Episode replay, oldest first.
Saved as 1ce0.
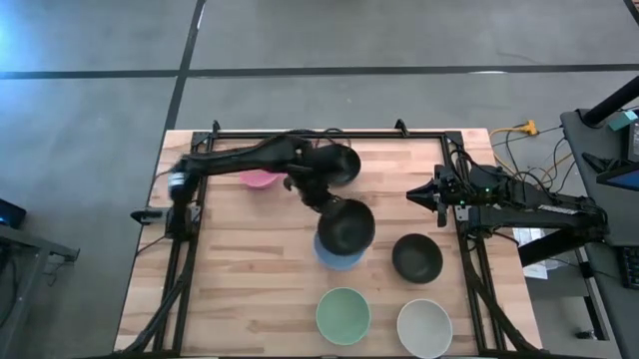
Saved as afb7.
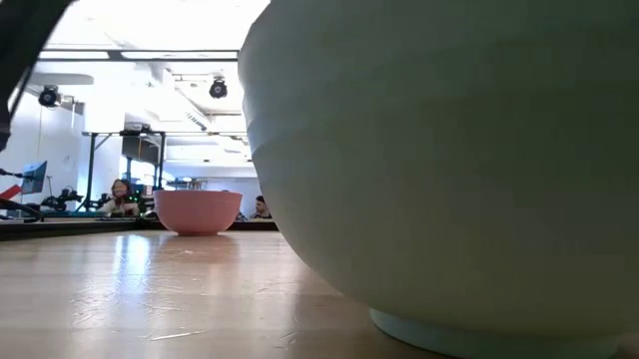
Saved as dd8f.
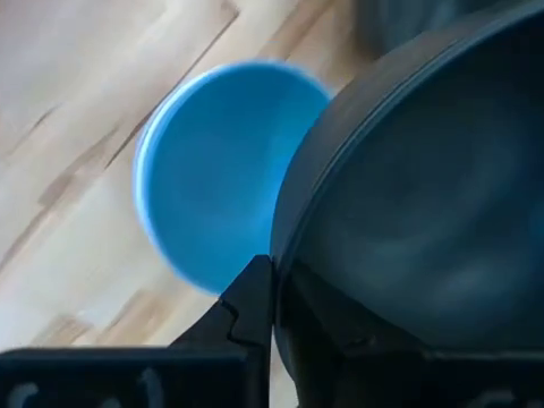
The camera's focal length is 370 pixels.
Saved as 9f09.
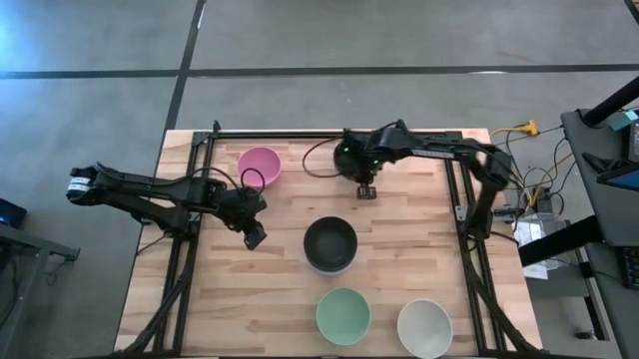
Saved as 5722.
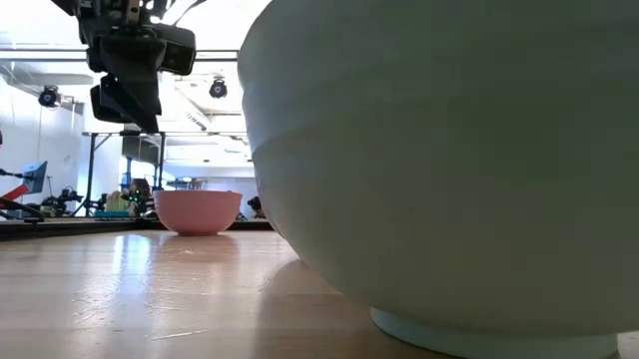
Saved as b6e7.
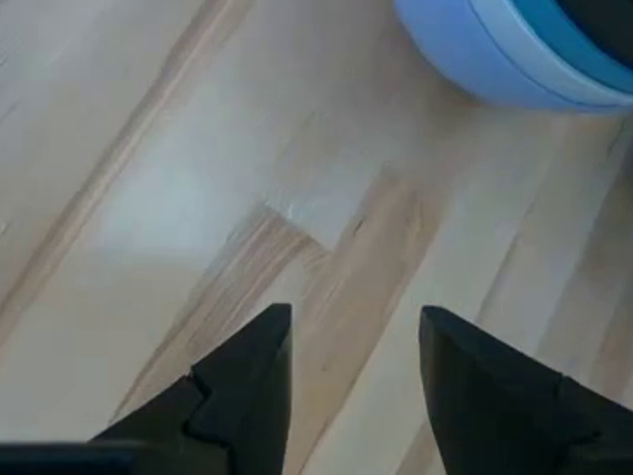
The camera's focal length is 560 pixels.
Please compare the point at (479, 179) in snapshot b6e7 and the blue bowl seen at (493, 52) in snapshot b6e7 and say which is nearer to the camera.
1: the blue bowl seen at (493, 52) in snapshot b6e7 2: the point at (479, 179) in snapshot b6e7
1

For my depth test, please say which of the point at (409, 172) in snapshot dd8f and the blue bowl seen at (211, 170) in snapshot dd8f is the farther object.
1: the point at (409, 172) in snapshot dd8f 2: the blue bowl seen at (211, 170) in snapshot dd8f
2

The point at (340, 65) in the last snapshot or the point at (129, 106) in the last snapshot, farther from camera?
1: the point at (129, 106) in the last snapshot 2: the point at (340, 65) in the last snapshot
2

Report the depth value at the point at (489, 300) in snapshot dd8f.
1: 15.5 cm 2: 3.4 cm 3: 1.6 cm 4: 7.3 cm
1

